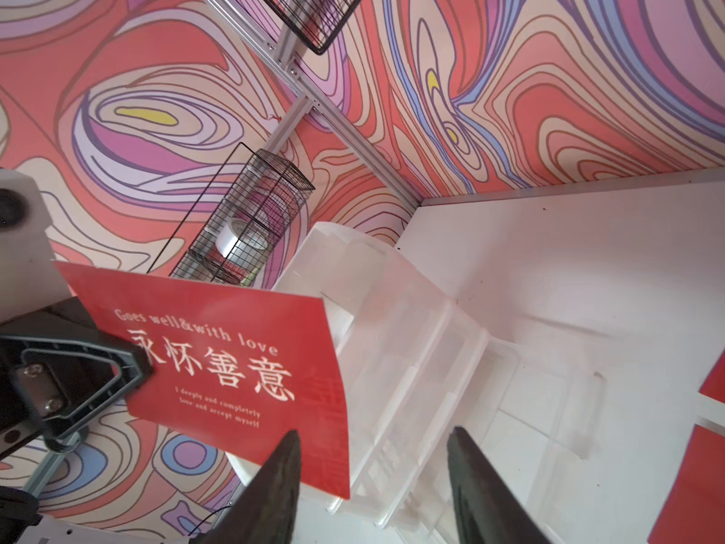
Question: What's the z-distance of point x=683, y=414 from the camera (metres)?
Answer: 0.244 metres.

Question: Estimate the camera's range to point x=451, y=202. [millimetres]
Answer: 738 millimetres.

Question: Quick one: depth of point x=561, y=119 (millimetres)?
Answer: 416 millimetres.

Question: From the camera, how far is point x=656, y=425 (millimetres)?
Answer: 253 millimetres.

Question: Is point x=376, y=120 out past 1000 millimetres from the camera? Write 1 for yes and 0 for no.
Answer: 0

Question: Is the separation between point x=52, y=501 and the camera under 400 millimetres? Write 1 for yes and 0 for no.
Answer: 0

